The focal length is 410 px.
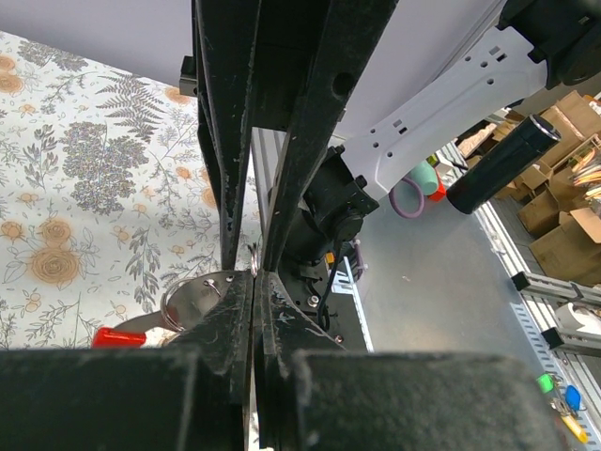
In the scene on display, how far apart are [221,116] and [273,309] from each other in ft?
0.233

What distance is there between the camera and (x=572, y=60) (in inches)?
14.55

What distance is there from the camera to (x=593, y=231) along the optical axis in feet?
8.411

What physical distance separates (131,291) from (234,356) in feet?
1.199

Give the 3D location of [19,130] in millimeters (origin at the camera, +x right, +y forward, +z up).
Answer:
(-332, 446, 113)

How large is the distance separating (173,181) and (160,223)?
75 mm

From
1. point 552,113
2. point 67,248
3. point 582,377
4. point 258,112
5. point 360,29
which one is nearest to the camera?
point 360,29

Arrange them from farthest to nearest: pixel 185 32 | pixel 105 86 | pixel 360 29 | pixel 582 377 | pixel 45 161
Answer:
pixel 582 377 → pixel 185 32 → pixel 105 86 → pixel 45 161 → pixel 360 29

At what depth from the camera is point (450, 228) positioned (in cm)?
79.0

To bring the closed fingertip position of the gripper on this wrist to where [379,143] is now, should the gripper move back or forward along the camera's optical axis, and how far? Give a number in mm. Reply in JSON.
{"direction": "forward", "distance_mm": 286}

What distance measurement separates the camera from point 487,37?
0.400m

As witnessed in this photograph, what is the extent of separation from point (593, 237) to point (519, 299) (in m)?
2.218

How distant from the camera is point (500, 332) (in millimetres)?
663

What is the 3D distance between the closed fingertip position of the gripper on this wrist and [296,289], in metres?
0.352

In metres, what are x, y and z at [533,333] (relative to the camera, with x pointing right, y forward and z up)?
(0.389, 0.707, -0.180)

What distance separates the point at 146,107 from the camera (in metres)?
0.582

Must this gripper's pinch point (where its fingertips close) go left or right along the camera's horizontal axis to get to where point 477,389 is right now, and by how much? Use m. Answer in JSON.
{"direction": "right", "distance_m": 0.029}

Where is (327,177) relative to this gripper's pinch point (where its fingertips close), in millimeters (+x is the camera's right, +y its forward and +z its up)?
(44, 298, 73)

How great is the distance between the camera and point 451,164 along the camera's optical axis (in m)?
0.910

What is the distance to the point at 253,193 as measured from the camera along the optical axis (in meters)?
0.582

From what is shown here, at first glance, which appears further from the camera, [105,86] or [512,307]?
[512,307]

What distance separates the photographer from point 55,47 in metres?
0.580

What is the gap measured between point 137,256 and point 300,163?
334mm

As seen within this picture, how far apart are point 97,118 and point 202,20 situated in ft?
1.558

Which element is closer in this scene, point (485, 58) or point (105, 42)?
point (485, 58)

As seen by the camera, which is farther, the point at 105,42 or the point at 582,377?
the point at 582,377

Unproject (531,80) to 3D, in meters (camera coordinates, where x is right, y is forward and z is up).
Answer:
(0.210, 0.387, 0.132)
